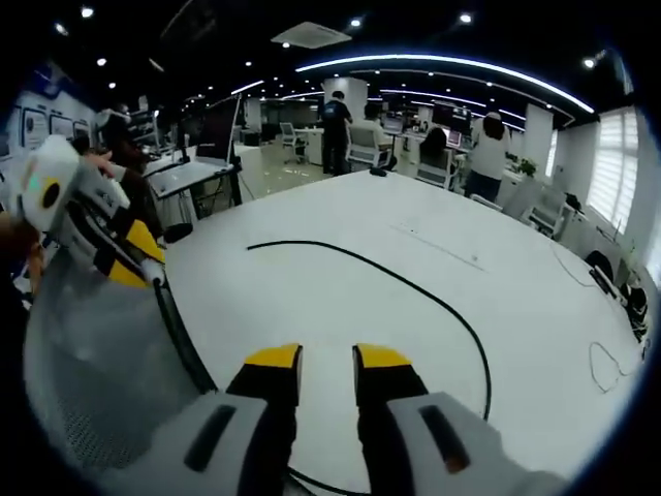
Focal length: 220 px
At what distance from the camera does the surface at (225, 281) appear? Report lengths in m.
About 0.404m.
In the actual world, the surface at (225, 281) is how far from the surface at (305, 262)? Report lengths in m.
About 0.174m.
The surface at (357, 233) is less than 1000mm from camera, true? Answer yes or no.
Yes.
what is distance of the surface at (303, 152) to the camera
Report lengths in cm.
About 488.2cm.
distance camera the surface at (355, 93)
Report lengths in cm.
About 535.9cm.
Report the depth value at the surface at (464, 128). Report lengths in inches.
About 96.5in.
